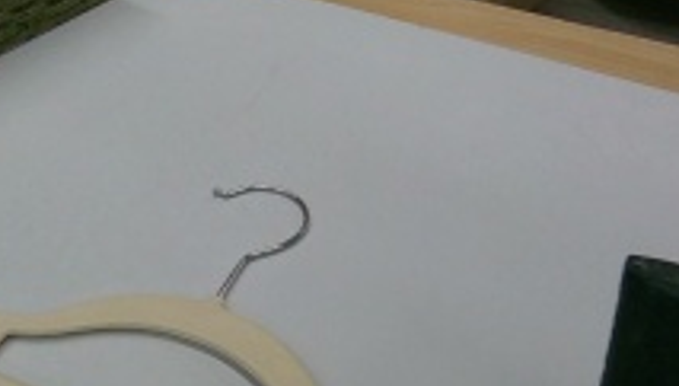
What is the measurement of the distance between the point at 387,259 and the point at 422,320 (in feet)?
0.117

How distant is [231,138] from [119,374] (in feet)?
0.520

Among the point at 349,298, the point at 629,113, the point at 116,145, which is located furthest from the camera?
the point at 629,113

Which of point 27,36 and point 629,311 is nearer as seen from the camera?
point 629,311

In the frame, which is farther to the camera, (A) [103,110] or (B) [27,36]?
(B) [27,36]

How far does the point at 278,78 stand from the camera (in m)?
0.421

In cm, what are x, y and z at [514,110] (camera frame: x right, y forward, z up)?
(9.1, 39.6, 4.4)

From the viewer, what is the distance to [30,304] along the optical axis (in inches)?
10.84

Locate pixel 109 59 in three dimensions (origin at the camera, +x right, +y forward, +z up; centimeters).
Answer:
(-14.9, 43.9, 8.8)

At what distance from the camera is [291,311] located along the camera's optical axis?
0.917ft

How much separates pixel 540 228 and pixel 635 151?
79 mm

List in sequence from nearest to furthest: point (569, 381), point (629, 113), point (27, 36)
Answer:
point (569, 381)
point (629, 113)
point (27, 36)

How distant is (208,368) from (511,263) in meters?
0.134

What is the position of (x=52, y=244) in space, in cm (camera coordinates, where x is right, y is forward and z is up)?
(-13.3, 30.5, -2.3)

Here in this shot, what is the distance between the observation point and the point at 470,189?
0.343m

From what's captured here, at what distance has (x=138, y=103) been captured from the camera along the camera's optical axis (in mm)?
399

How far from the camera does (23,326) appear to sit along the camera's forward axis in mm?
261

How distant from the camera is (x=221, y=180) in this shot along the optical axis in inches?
13.55

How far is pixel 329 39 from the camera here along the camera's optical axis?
0.458 meters

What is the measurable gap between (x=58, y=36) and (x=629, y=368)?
1.502 ft

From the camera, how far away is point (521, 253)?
30.9 centimetres

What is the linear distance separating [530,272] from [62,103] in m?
0.276

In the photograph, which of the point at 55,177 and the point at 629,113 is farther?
the point at 629,113
